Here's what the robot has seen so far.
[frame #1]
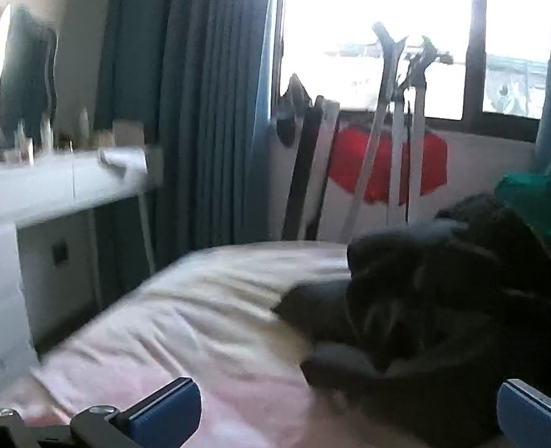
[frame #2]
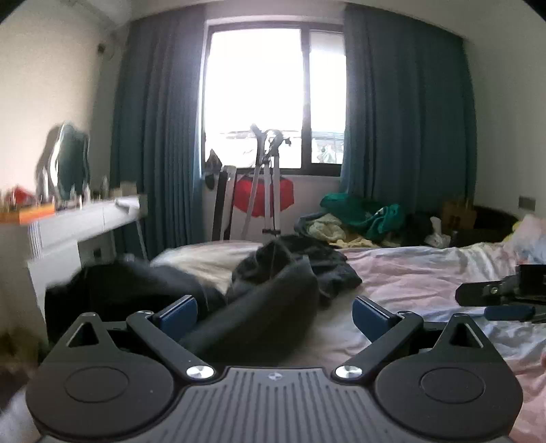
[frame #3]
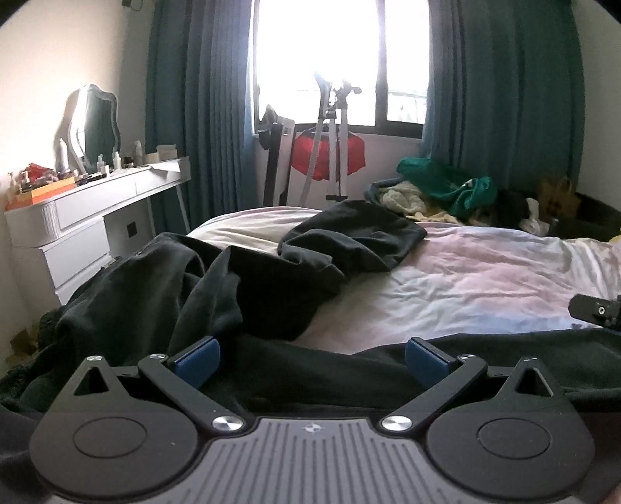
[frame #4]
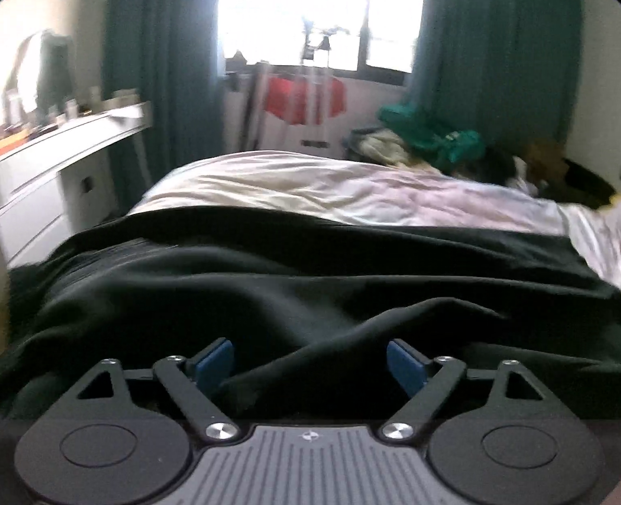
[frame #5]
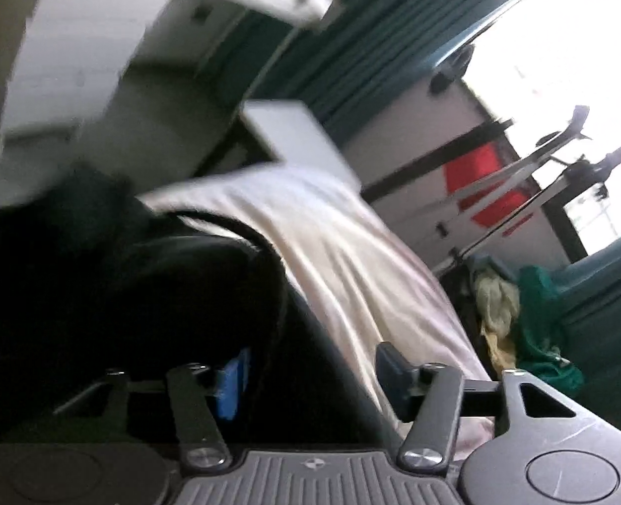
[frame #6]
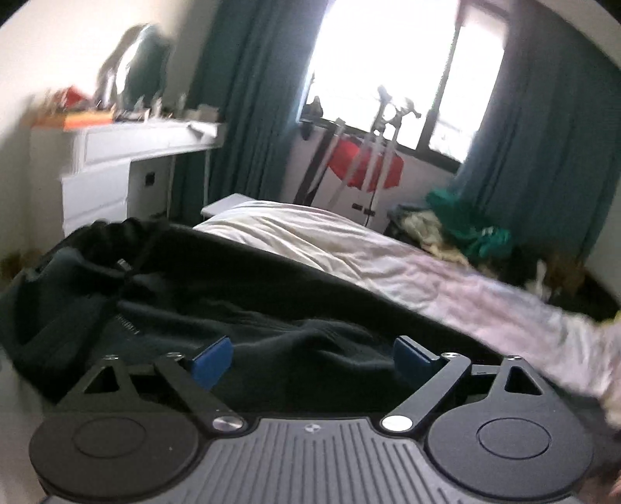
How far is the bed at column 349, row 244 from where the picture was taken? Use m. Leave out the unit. 0.69
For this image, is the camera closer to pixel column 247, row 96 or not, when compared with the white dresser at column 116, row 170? No.
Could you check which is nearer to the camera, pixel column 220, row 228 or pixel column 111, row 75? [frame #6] pixel column 220, row 228
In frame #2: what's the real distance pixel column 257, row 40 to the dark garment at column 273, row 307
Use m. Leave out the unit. 2.41
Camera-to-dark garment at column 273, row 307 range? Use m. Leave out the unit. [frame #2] 0.37
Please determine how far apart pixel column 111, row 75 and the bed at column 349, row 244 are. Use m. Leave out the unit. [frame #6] 1.34
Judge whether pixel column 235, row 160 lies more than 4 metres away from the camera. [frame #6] No.
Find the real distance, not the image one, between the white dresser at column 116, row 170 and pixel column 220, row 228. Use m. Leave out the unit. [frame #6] 0.82
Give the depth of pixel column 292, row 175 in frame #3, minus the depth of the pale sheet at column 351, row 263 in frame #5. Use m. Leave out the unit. 1.04
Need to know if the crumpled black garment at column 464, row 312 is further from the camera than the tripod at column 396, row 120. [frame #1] No.
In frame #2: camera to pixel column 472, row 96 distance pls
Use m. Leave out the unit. 1.58
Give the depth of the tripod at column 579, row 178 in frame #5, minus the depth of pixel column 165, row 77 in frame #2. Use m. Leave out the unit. -0.88
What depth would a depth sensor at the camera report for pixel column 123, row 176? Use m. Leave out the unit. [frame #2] 1.91
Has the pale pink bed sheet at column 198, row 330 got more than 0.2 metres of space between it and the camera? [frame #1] Yes.
